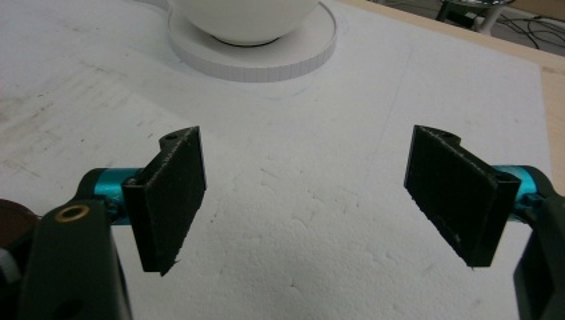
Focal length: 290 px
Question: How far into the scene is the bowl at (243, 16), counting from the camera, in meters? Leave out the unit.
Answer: 0.218

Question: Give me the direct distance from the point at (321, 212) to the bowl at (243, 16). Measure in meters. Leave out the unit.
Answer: 0.156

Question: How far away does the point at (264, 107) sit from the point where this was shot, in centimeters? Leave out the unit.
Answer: 22.9

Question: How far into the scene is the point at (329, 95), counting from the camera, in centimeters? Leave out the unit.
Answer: 24.4

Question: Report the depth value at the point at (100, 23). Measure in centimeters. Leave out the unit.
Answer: 28.8

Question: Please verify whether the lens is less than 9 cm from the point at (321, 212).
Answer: No

